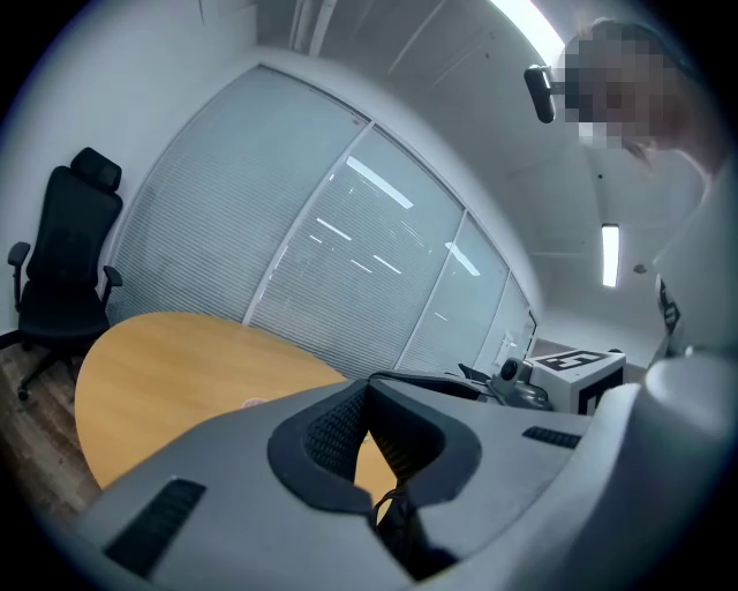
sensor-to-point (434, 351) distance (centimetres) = 144.4
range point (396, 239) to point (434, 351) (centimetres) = 100.2
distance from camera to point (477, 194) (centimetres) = 147.4
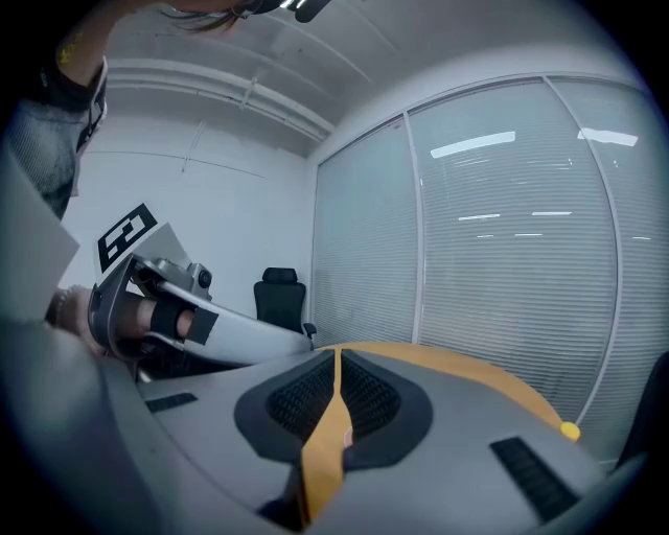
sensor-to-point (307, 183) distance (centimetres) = 171.3
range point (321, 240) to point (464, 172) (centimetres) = 123.7
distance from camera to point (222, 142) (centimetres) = 112.4
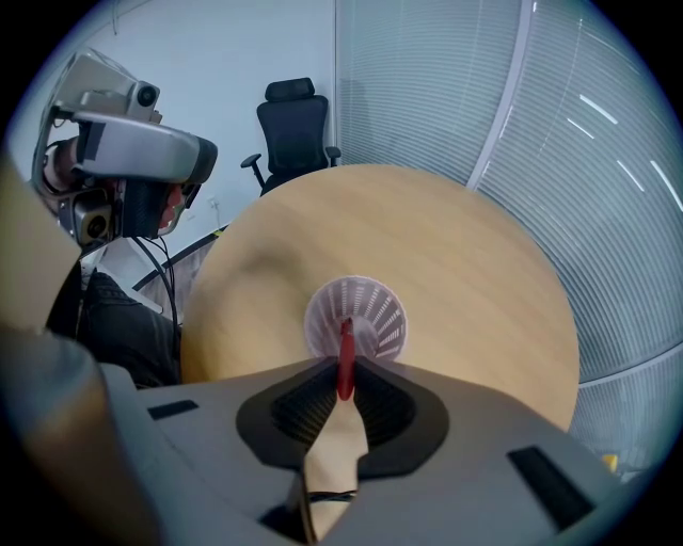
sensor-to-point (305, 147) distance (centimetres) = 101.1
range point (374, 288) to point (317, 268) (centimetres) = 14.0
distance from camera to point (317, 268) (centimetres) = 26.8
